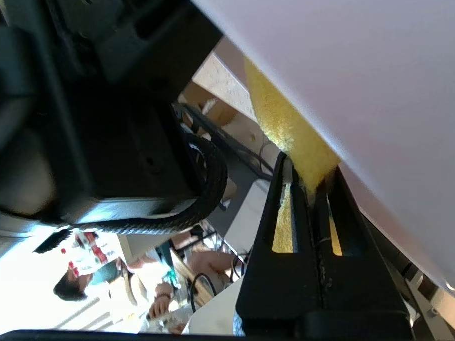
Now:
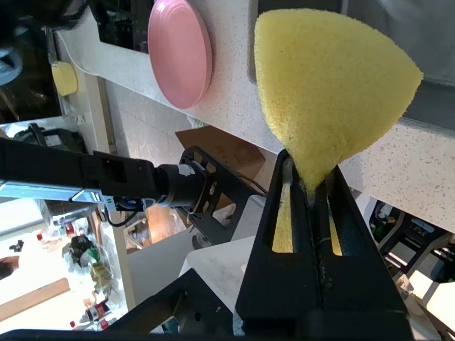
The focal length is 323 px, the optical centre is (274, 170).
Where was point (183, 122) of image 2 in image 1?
hidden
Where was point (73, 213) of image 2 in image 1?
hidden
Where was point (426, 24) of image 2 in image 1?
out of view
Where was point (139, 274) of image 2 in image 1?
hidden
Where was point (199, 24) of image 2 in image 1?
out of view
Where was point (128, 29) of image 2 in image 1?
out of view
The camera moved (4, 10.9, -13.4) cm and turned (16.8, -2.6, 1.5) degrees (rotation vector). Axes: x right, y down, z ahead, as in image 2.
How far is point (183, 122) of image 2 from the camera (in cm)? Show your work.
Same point in image 1: hidden, so can't triangulate
Estimated depth: about 240.3 cm
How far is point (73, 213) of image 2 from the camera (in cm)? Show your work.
Same point in image 1: hidden, so can't triangulate
Estimated depth: about 124.6 cm
